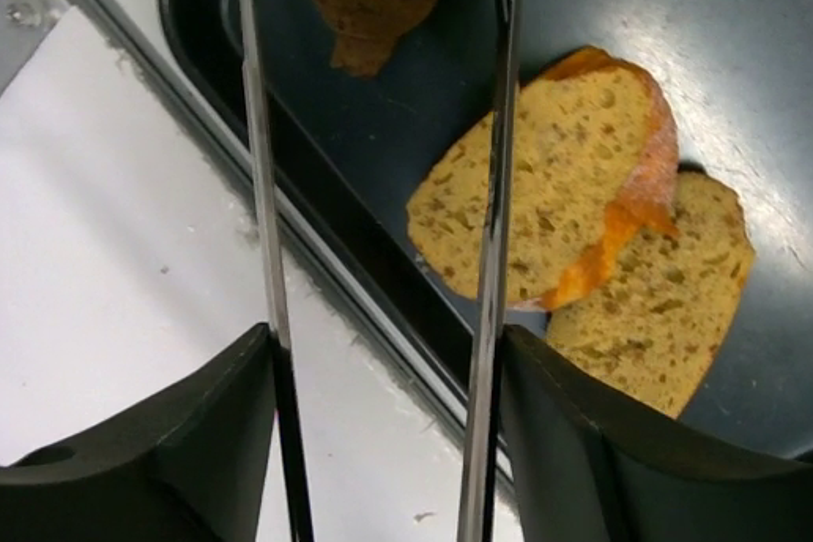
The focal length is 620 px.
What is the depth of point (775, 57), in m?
0.219
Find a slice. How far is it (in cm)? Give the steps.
Pixel: (648, 331)
Edge pixels: (619, 254), (728, 327)
Size in pixels = √((728 - 619)² + (327 - 254)²) = 131 px
Physical size ≈ 4.6 cm
Distance from the camera = focal length · physical size / size in pixels = 620 · 4.6 / 131 = 21.8 cm
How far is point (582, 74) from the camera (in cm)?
21.3
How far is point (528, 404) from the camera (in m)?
0.107
